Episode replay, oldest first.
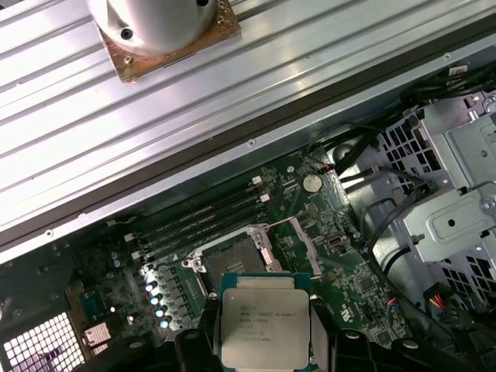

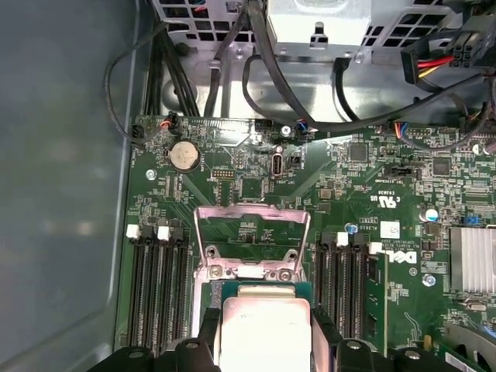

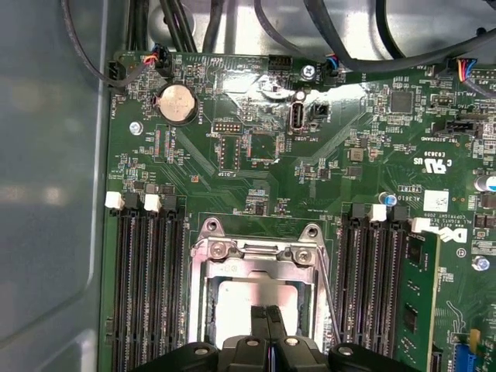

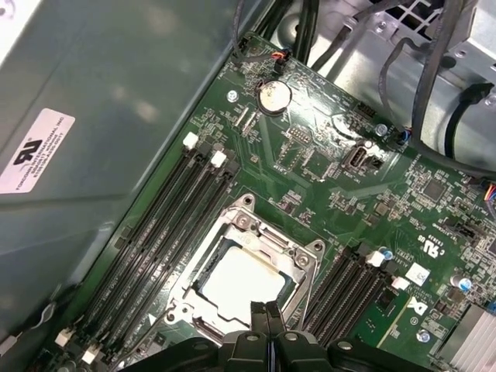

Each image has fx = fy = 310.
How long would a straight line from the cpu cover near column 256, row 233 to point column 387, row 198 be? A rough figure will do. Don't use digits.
Nine centimetres.

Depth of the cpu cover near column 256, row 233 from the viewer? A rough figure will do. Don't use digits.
Twenty centimetres.

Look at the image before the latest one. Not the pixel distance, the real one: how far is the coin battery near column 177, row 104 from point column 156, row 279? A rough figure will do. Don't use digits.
Ten centimetres.

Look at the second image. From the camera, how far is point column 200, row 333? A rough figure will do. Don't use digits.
Twelve centimetres.

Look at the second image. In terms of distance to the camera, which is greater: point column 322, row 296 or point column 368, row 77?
Point column 368, row 77.

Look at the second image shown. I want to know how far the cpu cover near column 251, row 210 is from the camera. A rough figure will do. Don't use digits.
Twenty-one centimetres.

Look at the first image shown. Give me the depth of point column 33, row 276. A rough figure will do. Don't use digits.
Twenty-four centimetres.

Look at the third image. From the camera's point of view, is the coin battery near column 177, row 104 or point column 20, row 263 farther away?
The coin battery near column 177, row 104.

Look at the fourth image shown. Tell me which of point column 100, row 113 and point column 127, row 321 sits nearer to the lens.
Point column 100, row 113.

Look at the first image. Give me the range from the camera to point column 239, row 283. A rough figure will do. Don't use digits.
Fifteen centimetres.

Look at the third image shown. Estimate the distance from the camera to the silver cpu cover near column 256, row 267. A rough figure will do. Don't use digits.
Seventeen centimetres.

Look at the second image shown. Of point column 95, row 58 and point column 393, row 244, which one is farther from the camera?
Point column 393, row 244.

